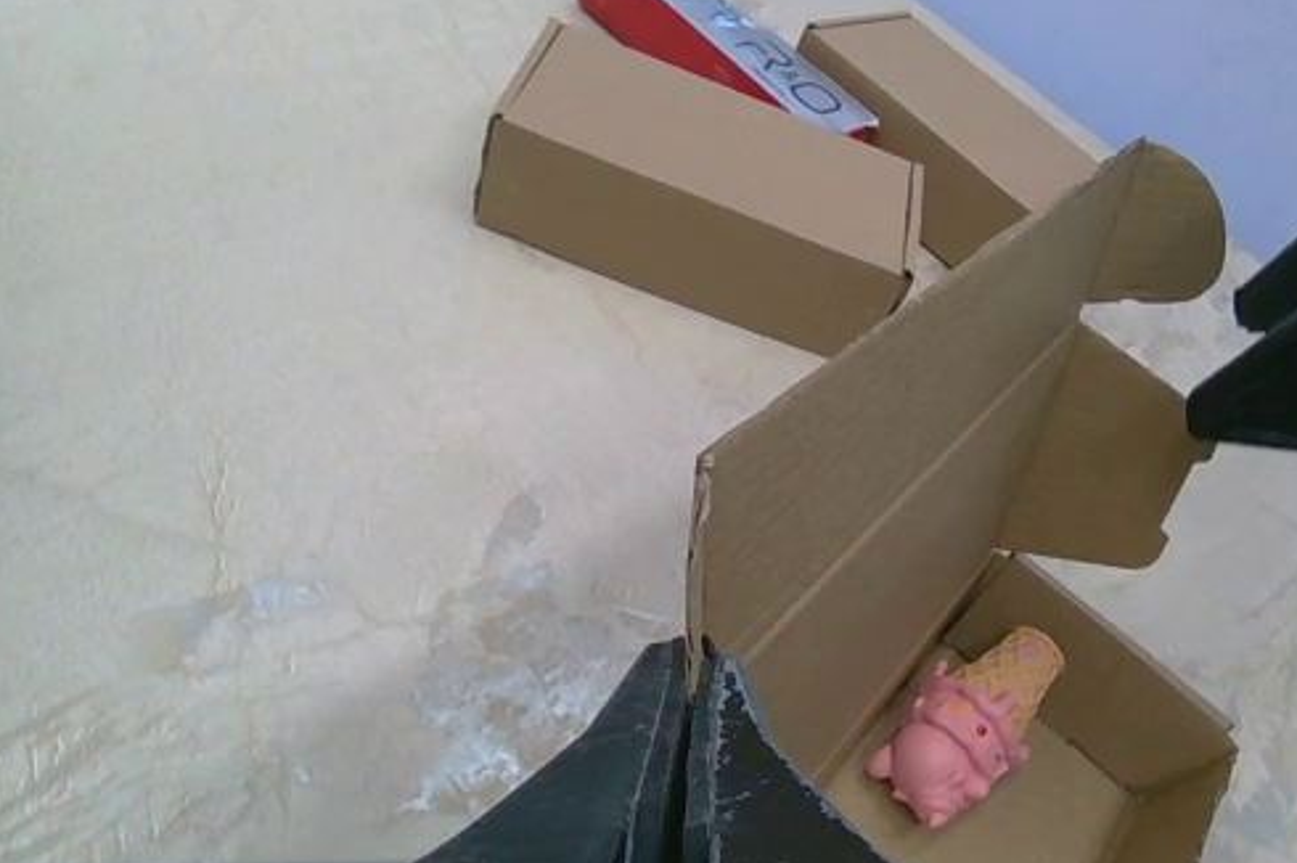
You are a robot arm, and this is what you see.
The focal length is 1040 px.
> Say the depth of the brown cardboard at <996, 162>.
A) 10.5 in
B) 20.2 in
B
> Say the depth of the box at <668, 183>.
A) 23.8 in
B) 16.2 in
B
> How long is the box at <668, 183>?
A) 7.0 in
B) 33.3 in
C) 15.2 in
A
